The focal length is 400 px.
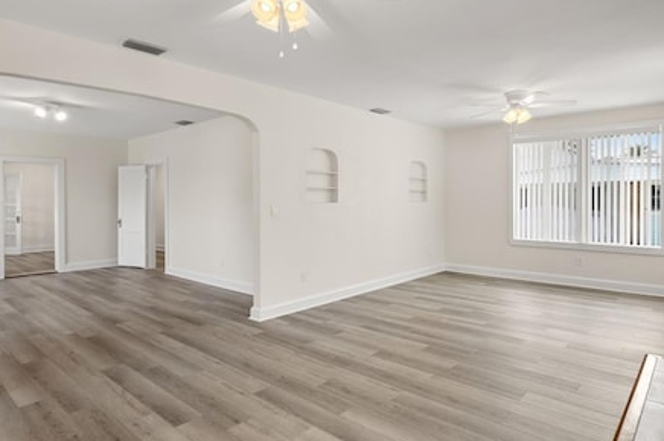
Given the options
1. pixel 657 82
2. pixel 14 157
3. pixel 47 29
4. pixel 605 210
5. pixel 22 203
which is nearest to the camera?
pixel 47 29

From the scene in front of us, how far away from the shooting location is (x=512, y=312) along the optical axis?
4591mm

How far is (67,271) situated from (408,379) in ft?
23.9

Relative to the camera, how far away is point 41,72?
3.10m

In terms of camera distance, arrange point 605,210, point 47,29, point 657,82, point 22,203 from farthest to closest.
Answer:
point 22,203 → point 605,210 → point 657,82 → point 47,29

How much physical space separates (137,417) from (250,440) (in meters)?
0.79

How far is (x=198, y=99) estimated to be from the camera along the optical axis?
13.0 feet

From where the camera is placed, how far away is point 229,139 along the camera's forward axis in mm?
6220

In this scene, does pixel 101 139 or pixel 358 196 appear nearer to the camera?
pixel 358 196

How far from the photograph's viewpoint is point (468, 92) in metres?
4.64

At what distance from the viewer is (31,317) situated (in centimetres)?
493

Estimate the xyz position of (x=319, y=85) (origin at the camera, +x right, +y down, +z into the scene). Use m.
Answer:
(-0.13, -1.55, 4.52)

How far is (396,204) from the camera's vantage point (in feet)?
20.9

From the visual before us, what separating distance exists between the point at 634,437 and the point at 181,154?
7.05m

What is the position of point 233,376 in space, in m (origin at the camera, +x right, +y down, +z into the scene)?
(-0.73, 1.18, 3.18)

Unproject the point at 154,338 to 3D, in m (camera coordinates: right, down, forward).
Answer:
(-1.70, 1.13, 4.10)

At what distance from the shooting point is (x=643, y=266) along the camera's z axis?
208 inches

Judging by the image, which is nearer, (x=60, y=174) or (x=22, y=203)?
(x=60, y=174)

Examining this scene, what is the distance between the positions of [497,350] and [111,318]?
4.16 meters

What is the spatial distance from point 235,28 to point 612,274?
587 centimetres

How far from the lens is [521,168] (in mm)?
6399

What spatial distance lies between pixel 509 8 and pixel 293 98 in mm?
2791
